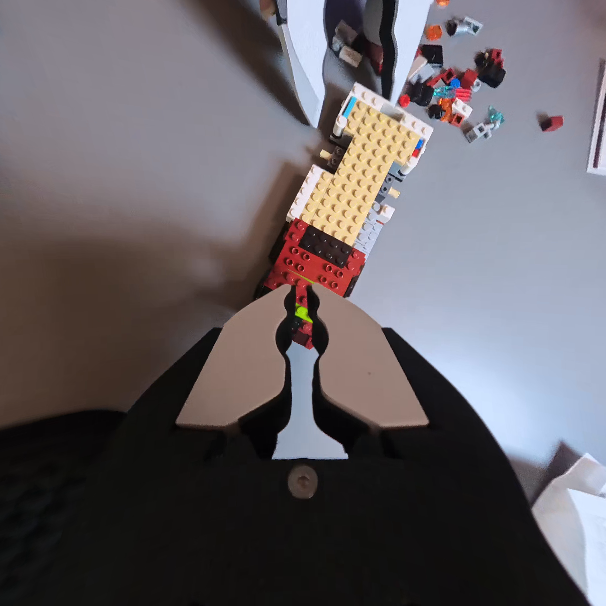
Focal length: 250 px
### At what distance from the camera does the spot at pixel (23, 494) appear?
5.9 inches

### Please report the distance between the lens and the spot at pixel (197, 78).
7.2 inches

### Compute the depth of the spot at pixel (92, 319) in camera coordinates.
6.8 inches

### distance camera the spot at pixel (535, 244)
8.2 inches

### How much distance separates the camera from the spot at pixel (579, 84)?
8.5 inches

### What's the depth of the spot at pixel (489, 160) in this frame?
8.1 inches

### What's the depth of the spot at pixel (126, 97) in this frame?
7.0 inches

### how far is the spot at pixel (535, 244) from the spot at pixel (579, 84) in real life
5.6 inches

